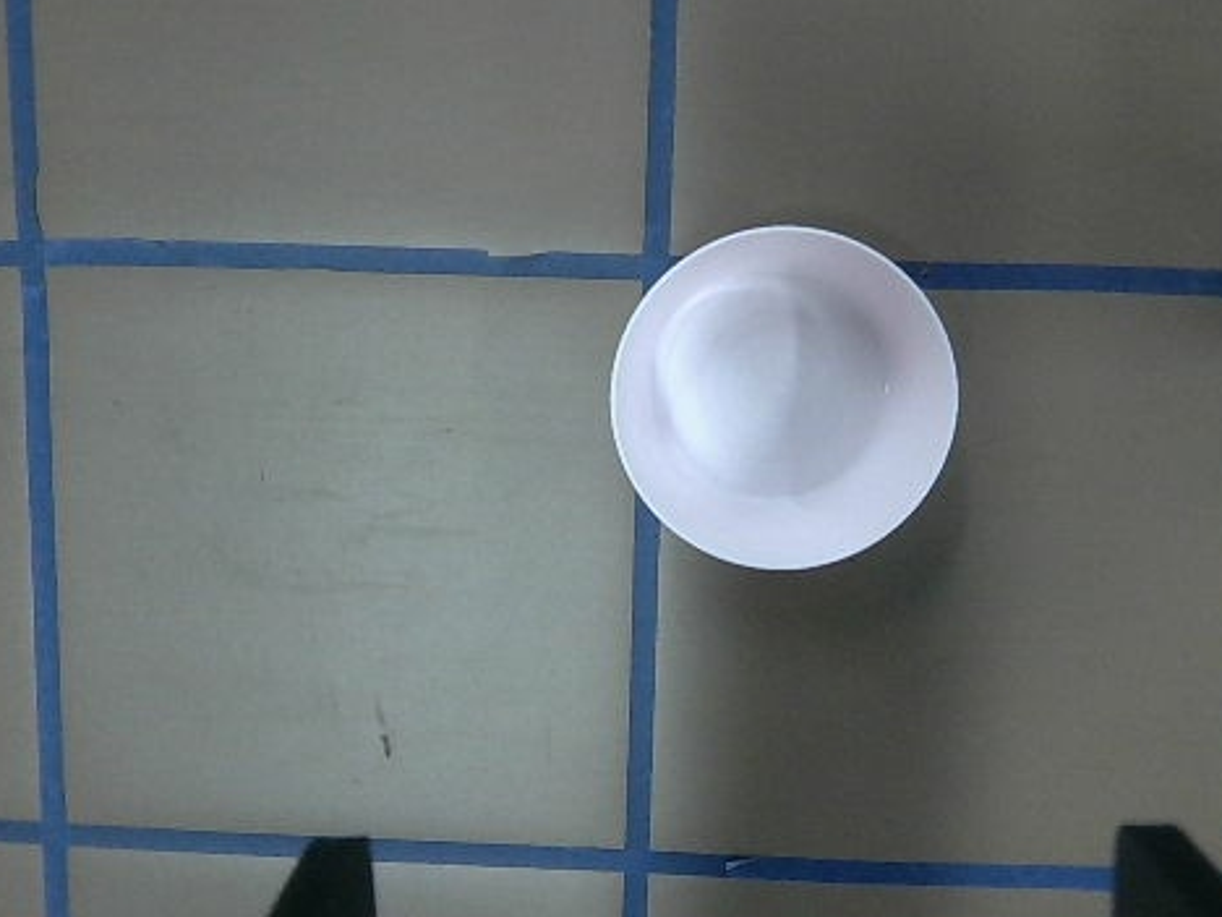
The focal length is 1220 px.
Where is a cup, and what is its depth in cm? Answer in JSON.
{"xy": [782, 377], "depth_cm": 45.9}
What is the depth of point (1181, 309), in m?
0.45
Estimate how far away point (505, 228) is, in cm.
45.9
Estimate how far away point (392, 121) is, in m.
0.45
